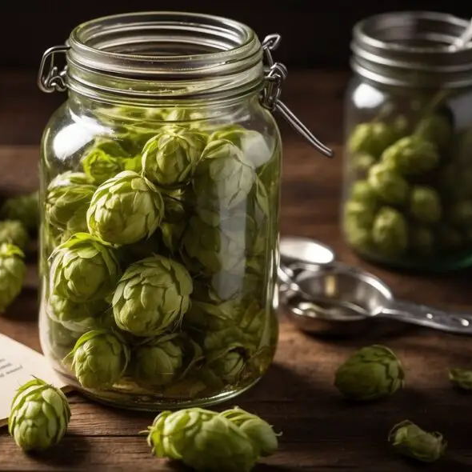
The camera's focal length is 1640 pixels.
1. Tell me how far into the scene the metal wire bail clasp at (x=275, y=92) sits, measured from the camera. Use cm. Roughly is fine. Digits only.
70
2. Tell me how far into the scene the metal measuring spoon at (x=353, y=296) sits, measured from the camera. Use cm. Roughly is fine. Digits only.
79
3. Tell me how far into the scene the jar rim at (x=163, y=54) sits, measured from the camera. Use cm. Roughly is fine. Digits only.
72
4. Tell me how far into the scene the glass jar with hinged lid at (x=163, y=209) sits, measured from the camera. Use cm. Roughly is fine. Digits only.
65
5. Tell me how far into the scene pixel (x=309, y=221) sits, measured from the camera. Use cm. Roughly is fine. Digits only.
89
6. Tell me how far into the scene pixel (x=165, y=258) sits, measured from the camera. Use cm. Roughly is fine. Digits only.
66
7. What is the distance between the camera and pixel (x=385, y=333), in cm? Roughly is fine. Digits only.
77
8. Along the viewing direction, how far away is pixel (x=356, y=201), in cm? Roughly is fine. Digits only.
84
